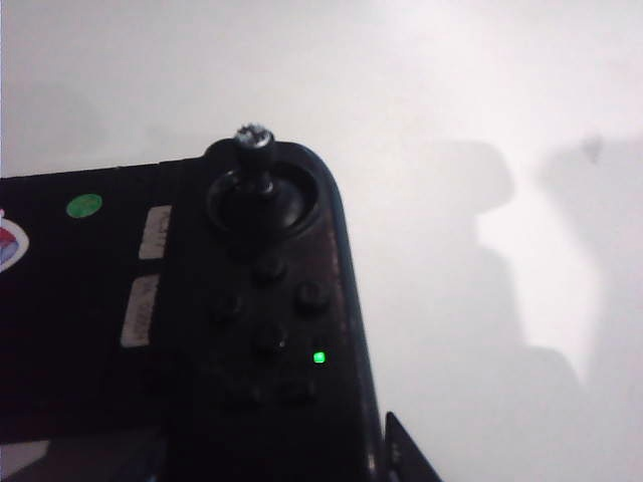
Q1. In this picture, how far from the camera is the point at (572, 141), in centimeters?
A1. 17.4 cm

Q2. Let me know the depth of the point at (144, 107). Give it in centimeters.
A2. 19.4 cm

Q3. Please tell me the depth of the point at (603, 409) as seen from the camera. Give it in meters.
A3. 0.121 m

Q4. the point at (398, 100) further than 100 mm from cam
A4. Yes

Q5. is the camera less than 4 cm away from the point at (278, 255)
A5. No

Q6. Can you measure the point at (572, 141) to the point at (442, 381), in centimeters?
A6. 10.9 cm

